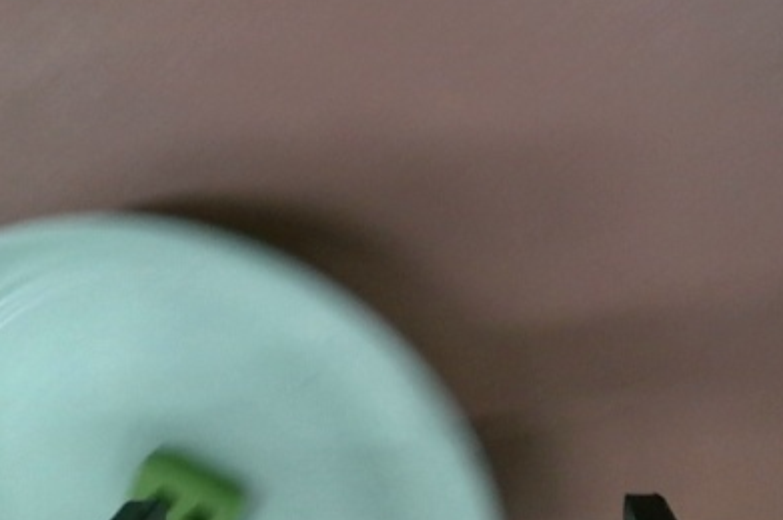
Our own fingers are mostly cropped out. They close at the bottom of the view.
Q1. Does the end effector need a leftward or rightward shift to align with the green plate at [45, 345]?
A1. left

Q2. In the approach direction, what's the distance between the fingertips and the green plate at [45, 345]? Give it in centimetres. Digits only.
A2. 6.1

